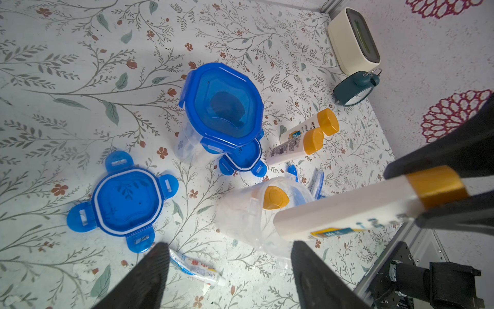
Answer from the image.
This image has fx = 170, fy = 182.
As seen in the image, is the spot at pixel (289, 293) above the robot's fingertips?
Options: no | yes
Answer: no
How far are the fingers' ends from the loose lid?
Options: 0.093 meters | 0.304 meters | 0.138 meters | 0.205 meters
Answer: 0.205 meters
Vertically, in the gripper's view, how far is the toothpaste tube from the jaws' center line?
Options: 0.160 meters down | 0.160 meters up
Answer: 0.160 meters down
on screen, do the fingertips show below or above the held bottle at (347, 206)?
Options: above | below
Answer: below
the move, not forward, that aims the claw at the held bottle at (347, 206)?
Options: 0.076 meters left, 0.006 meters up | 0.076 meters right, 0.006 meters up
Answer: 0.076 meters right, 0.006 meters up
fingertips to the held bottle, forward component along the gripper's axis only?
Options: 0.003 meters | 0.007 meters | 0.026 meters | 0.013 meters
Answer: 0.026 meters
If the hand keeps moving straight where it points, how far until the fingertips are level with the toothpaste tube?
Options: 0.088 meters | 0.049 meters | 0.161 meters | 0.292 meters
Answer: 0.088 meters
